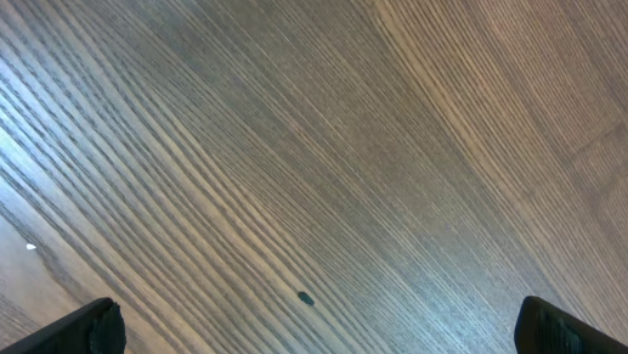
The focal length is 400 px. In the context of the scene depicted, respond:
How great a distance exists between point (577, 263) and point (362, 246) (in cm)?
16.4

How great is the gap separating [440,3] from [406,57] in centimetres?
3.7

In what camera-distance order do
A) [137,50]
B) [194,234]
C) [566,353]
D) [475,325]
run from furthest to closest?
[475,325], [194,234], [137,50], [566,353]

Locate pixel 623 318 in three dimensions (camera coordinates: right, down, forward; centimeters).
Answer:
(24.2, 11.0, 30.0)

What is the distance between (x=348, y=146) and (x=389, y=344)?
0.480ft

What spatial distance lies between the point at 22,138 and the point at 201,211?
10.4 centimetres

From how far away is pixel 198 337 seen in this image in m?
0.258

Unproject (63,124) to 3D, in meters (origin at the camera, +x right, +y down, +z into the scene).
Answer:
(-0.138, -0.029, 0.218)

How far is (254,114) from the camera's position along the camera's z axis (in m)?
0.230

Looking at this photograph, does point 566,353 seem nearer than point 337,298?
Yes

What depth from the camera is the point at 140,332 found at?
0.252 metres

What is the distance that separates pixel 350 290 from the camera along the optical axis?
10.38 inches

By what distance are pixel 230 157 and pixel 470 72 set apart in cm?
15.5

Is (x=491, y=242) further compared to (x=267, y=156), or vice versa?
(x=491, y=242)

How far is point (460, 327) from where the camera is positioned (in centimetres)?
28.2

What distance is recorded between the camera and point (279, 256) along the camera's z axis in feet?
0.826

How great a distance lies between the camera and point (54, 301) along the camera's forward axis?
0.240 metres

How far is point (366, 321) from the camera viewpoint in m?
0.271

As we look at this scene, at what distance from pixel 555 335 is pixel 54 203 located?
0.249 metres

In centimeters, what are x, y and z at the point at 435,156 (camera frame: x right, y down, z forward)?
(7.7, -1.3, 25.0)

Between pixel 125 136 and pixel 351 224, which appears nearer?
pixel 125 136

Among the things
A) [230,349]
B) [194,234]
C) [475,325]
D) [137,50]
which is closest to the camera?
[137,50]

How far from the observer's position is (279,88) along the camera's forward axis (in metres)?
0.228
